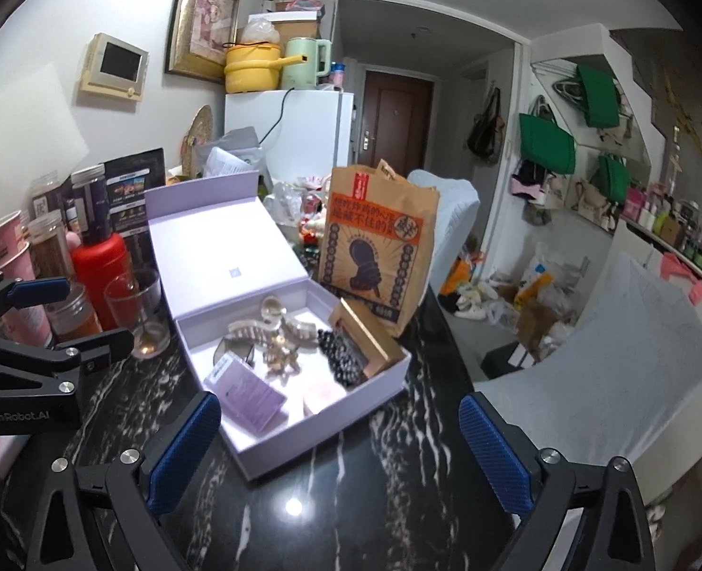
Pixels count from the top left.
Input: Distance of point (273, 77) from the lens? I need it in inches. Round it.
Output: Roughly 36 inches.
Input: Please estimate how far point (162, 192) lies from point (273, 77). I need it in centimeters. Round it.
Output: The distance is about 82 centimeters.
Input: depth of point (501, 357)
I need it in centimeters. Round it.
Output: It's roughly 133 centimeters from the lens.
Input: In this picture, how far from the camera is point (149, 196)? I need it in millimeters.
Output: Looks like 395 millimeters.
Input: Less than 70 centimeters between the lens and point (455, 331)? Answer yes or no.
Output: No
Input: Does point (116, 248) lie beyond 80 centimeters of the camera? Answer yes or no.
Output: No
